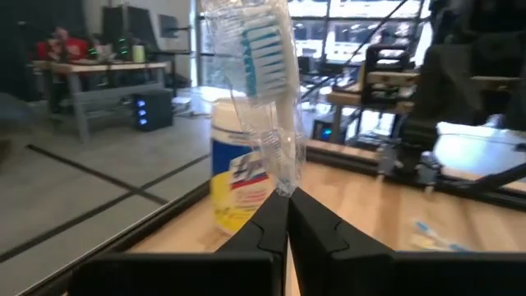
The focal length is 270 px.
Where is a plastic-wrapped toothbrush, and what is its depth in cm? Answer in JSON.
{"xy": [249, 23], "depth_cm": 7.2}
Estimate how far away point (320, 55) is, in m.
4.350
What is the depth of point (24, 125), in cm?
357.1
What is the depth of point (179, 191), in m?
2.240
